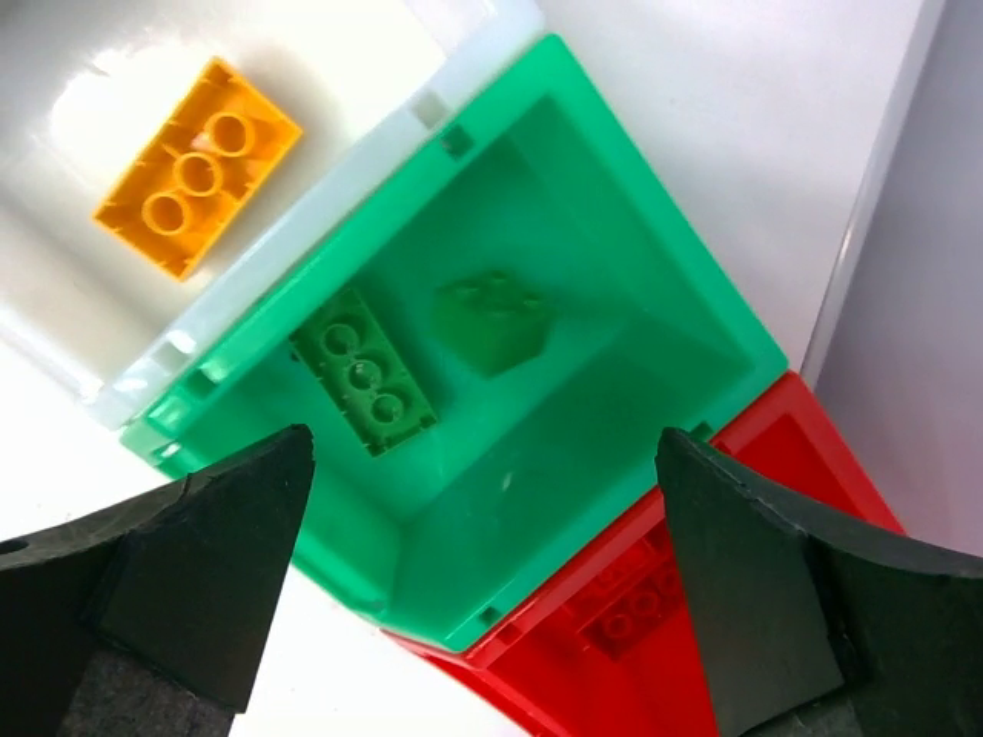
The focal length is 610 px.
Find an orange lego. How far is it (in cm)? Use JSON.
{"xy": [226, 137], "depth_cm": 18.8}
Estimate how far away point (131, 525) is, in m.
0.085
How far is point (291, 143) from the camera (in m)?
0.192
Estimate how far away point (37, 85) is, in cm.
19.0
